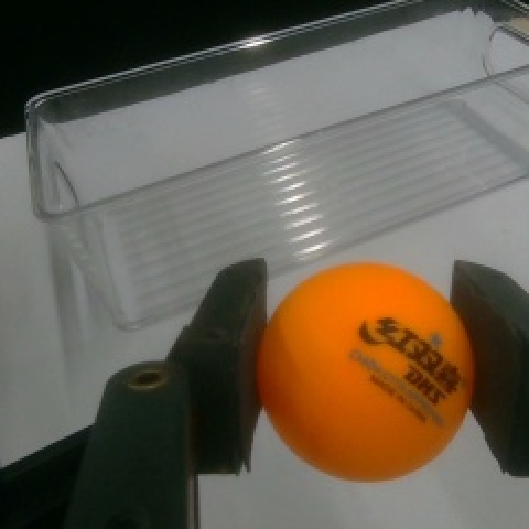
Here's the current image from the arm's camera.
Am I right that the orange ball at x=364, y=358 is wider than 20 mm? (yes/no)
Yes
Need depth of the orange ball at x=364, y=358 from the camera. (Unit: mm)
67 mm
